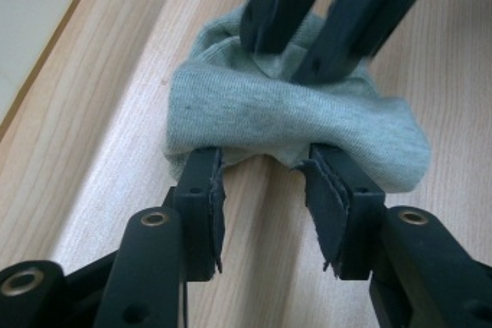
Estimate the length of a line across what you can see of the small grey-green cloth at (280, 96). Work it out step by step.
Physical size: about 6.8 cm
Edge pixels: (171, 90), (407, 105)
Size in pixels = sqrt((407 - 171)^2 + (105 - 90)^2) = 236 px
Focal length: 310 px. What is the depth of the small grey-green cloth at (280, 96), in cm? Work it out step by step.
Distance from the camera = focal length * physical size / size in pixels = 310 * 6.8 / 236 = 8.9 cm
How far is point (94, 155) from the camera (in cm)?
13.1
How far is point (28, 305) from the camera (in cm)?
5.0
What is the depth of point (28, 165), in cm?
12.9
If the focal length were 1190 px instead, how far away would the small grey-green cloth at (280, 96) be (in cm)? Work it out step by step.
Distance from the camera = focal length * physical size / size in pixels = 1190 * 6.8 / 236 = 34.3 cm
